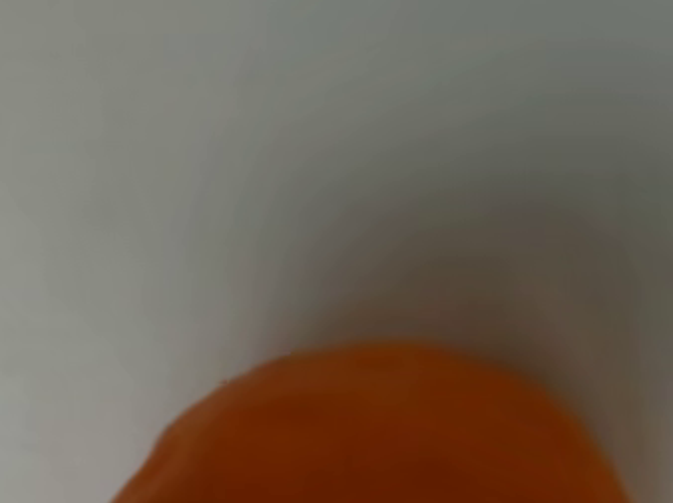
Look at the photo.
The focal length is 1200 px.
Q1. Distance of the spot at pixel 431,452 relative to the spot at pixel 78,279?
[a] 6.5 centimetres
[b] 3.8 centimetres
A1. a

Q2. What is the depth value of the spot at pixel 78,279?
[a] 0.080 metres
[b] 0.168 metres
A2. b

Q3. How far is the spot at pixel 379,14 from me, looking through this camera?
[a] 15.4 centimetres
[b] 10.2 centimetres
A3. a

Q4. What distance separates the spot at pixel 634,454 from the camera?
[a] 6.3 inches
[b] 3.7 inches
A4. a

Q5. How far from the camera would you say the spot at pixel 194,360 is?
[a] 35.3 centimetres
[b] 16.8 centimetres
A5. b

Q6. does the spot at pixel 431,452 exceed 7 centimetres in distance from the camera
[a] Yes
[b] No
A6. a

